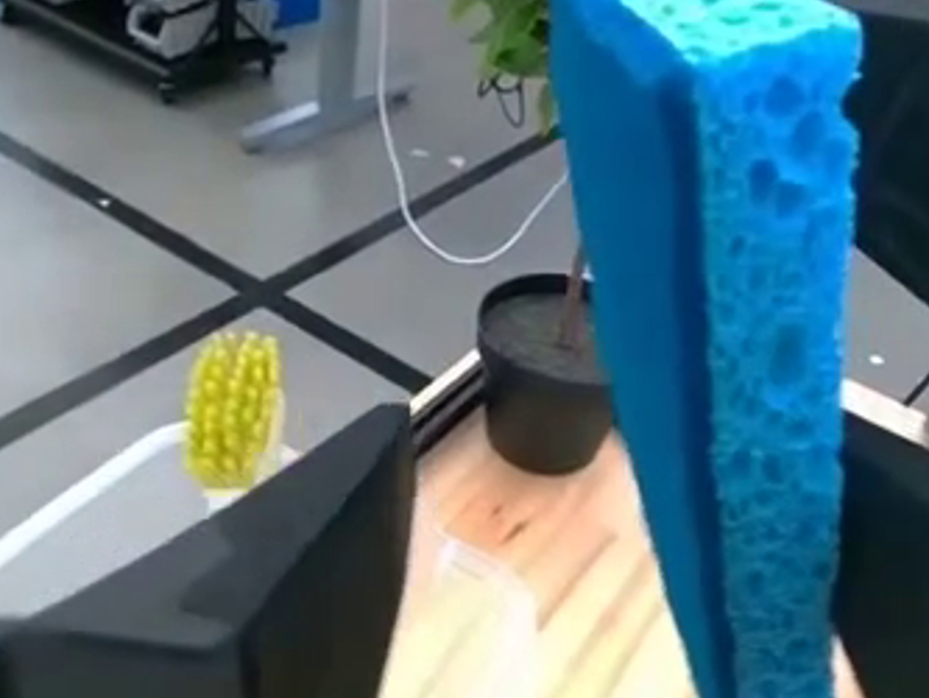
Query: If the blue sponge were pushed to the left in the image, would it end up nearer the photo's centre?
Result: yes
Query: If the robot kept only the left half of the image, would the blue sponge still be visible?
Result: no
